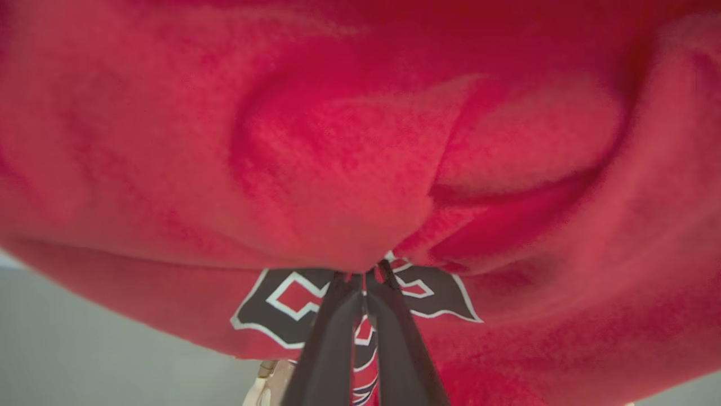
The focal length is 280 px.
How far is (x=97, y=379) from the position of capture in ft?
0.788

